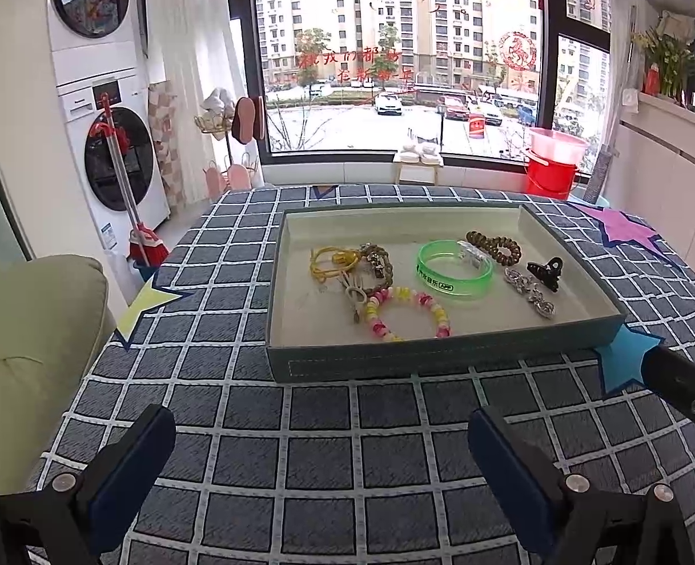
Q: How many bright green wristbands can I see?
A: Just one
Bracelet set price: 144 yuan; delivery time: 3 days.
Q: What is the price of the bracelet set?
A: 144 yuan
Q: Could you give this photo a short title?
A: Bracelets on display by a window
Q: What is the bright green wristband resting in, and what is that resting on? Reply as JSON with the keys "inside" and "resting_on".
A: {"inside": "shallow tray", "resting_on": "checked tablecloth"}
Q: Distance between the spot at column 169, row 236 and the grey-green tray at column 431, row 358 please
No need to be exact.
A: 171 cm.
